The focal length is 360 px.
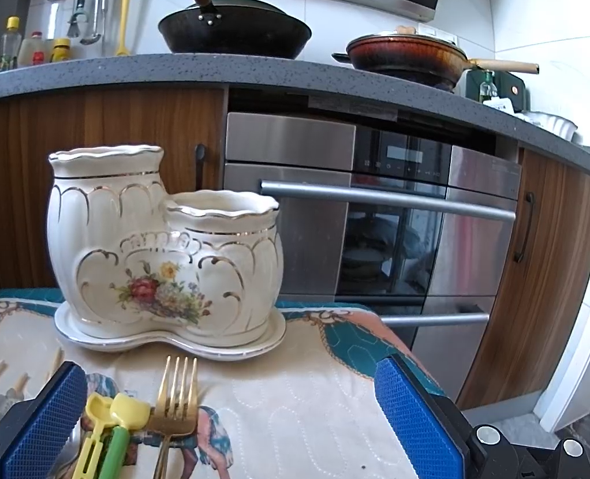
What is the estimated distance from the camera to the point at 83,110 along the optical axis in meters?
0.449

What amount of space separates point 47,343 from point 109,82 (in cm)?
37.7

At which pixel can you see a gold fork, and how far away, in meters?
(168, 436), 0.169 meters

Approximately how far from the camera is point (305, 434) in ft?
0.621

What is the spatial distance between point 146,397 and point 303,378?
111 mm

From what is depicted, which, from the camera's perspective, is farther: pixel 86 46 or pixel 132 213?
pixel 86 46

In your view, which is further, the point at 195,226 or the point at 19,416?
the point at 195,226

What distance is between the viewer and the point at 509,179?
2.072 feet

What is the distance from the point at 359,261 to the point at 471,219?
243 mm

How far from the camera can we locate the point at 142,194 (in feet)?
0.699

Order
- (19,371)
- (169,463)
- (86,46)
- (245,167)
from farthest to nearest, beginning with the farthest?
1. (86,46)
2. (245,167)
3. (19,371)
4. (169,463)

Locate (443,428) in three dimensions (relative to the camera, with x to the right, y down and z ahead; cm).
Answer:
(3.9, 4.5, 7.4)

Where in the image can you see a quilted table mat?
(289,459)

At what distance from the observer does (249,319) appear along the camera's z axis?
0.774ft

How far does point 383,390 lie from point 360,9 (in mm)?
1250

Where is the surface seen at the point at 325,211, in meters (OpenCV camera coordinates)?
(0.050, -0.045, 0.571)

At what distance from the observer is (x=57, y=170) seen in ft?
0.632

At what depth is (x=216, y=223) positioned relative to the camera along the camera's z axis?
212 millimetres

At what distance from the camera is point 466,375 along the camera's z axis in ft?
2.451

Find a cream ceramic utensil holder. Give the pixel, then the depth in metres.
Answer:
(168,257), 0.216 metres
